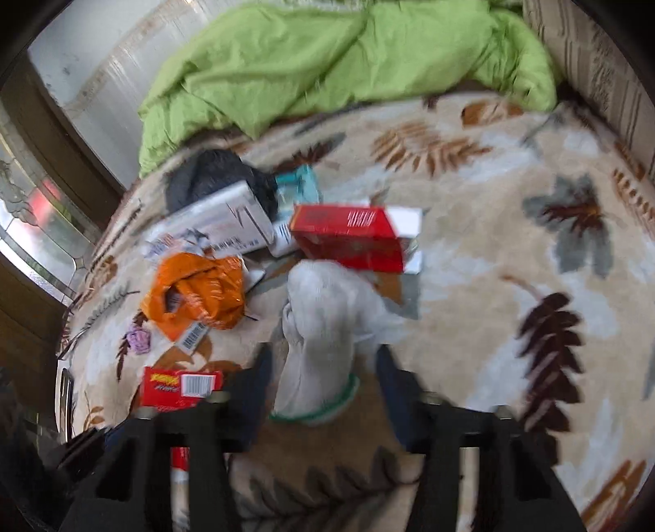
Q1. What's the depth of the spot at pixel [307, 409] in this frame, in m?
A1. Approximately 0.117 m.

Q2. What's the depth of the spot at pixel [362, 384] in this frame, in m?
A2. Approximately 0.145 m.

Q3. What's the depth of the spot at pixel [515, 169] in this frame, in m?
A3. Approximately 0.191 m.

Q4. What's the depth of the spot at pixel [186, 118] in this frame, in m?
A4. Approximately 0.382 m.

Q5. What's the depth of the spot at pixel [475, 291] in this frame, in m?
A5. Approximately 0.151 m.

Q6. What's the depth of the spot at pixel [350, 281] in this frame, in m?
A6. Approximately 0.135 m.

